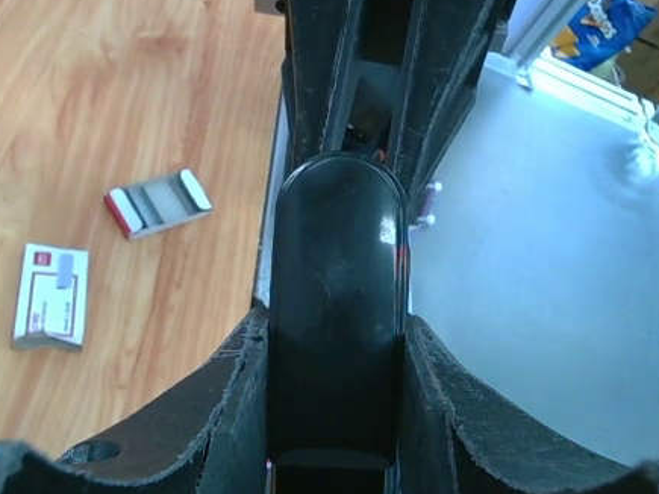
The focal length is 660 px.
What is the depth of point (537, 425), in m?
0.087
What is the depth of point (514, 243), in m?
0.637
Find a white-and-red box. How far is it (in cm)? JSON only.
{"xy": [52, 294], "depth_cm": 40.3}
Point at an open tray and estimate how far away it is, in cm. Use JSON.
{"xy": [158, 202], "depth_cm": 48.3}
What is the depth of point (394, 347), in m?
0.125
